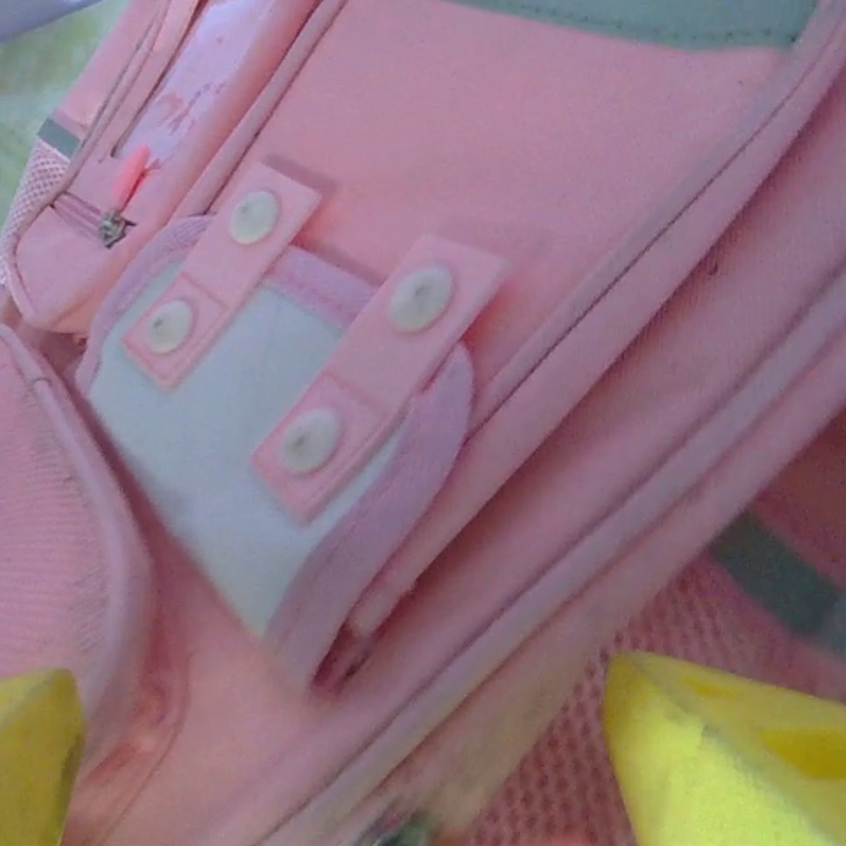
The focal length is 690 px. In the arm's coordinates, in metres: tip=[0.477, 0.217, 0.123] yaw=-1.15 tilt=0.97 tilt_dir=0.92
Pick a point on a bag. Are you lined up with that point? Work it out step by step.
Bag: at (425, 388)
Spot straight below the gripper: (387, 692)
Error right in the picture ≈ 0.010 m
Error up in the picture ≈ 0.047 m
Picture right, in the arm's axes = (cos(yaw), sin(yaw)) = (cos(-1.15), sin(-1.15)) = (0.408, -0.913)
Picture up, in the arm's axes = (-sin(yaw), cos(yaw)) = (0.913, 0.408)
Move = error right * picture right + error up * picture up = 0.010 * (0.408, -0.913) + 0.047 * (0.913, 0.408) = (0.047, 0.010) m
New position = tip + move = (0.477, 0.217) + (0.047, 0.010) = (0.524, 0.227) m
Length of the move = sqrt(0.047^2 + 0.010^2) = 0.048 m
Lined up (within 0.02 m)? 0.048 >= 0.02, so no
